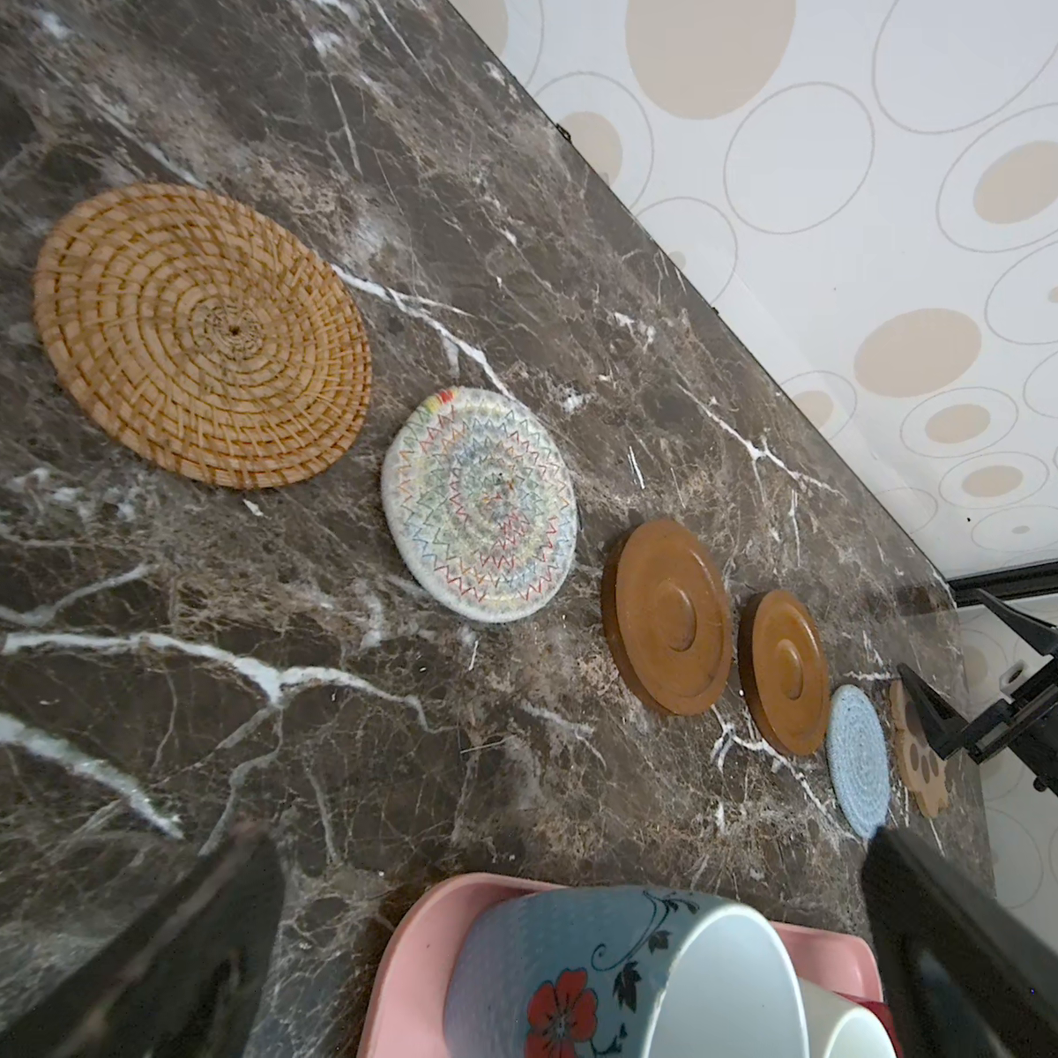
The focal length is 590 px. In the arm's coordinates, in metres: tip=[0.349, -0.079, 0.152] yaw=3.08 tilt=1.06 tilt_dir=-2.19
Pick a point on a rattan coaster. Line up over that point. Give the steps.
Rattan coaster: at (196, 321)
Where the gripper would land: (259, 827)
Gap right in the picture ~ -0.050 m
Gap up in the picture ~ 0.153 m
Picture right, in the arm's axes = (cos(yaw), sin(yaw)) = (cos(3.08), sin(3.08)) = (-0.998, 0.062)
Picture up, in the arm's axes = (-sin(yaw), cos(yaw)) = (-0.062, -0.998)
Move = gap right * picture right + gap up * picture up = -0.050 * (-0.998, 0.062) + 0.153 * (-0.062, -0.998) = (0.040, -0.156) m
New position = tip + move = (0.349, -0.079) + (0.040, -0.156) = (0.389, -0.235) m
Length of the move = sqrt(0.040**2 + (-0.156)**2) = 0.161 m
Lined up before the move (within 0.02 m)? 0.161 >= 0.02, so no
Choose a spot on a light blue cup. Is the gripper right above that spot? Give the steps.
Light blue cup: at (630, 972)
Where the gripper would land: (259, 827)
Gap right in the picture ~ 0.067 m
Gap up in the picture ~ -0.032 m
Picture right, in the arm's axes = (cos(yaw), sin(yaw)) = (cos(3.08), sin(3.08)) = (-0.998, 0.062)
Picture up, in the arm's axes = (-sin(yaw), cos(yaw)) = (-0.062, -0.998)
Move = gap right * picture right + gap up * picture up = 0.067 * (-0.998, 0.062) + (-0.032) * (-0.062, -0.998) = (-0.065, 0.036) m
New position = tip + move = (0.349, -0.079) + (-0.065, 0.036) = (0.284, -0.043) m
Length of the move = sqrt((-0.065)**2 + 0.036**2) = 0.074 m
Lined up (within 0.02 m)? 0.074 >= 0.02, so no
